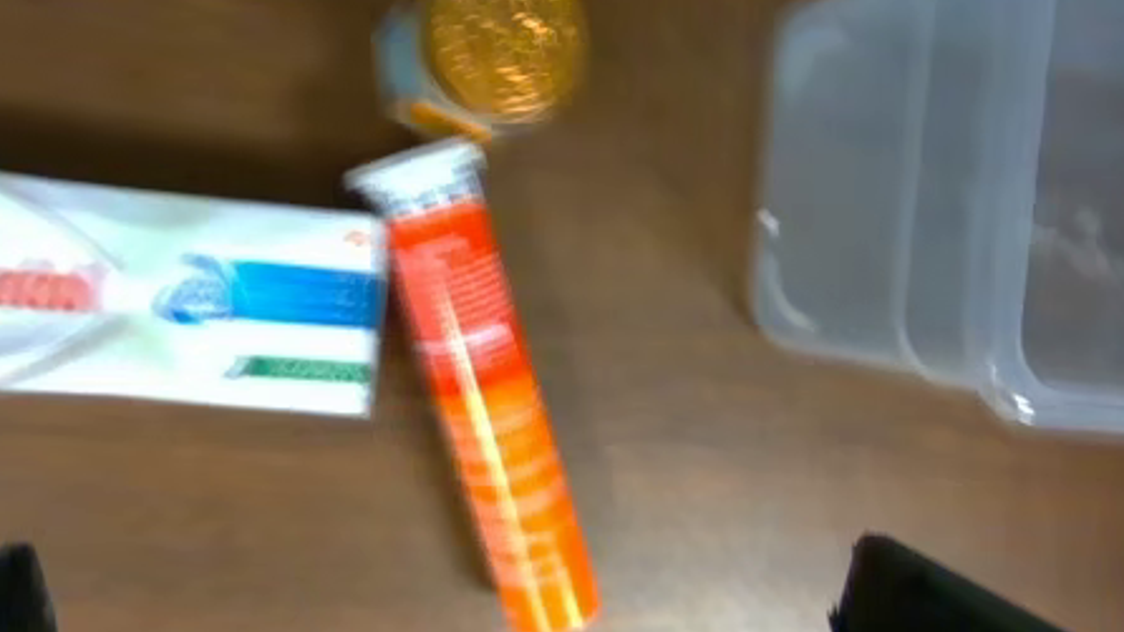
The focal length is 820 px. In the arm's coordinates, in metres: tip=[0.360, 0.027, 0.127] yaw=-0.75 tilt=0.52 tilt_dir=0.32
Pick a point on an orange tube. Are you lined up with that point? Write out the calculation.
Orange tube: pixel (419, 185)
Where the gripper would land: (313, 414)
Error right in the image ≈ 0.023 m
Error up in the image ≈ 0.062 m
Image right, in the arm's axes = (cos(yaw), sin(yaw)) = (cos(-0.75), sin(-0.75)) = (0.732, -0.682)
Image up, in the arm's axes = (-sin(yaw), cos(yaw)) = (0.682, 0.732)
Move = error right * image right + error up * image up = 0.023 * (0.732, -0.682) + 0.062 * (0.682, 0.732) = (0.059, 0.030) m
New position = tip + move = (0.360, 0.027) + (0.059, 0.030) = (0.419, 0.057) m
Length of the move = sqrt(0.059^2 + 0.030^2) = 0.066 m
Lined up (within 0.02 m)? 0.066 >= 0.02, so no
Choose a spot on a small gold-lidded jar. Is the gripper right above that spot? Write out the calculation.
Small gold-lidded jar: pixel (482, 41)
Where the gripper would land: (313, 414)
Error right in the image ≈ 0.033 m
Error up in the image ≈ 0.094 m
Image right, in the arm's axes = (cos(yaw), sin(yaw)) = (cos(-0.75), sin(-0.75)) = (0.732, -0.682)
Image up, in the arm's axes = (-sin(yaw), cos(yaw)) = (0.682, 0.732)
Move = error right * image right + error up * image up = 0.033 * (0.732, -0.682) + 0.094 * (0.682, 0.732) = (0.088, 0.046) m
New position = tip + move = (0.360, 0.027) + (0.088, 0.046) = (0.448, 0.073) m
Length of the move = sqrt(0.088^2 + 0.046^2) = 0.099 m
Lined up (within 0.02 m)? 0.099 >= 0.02, so no
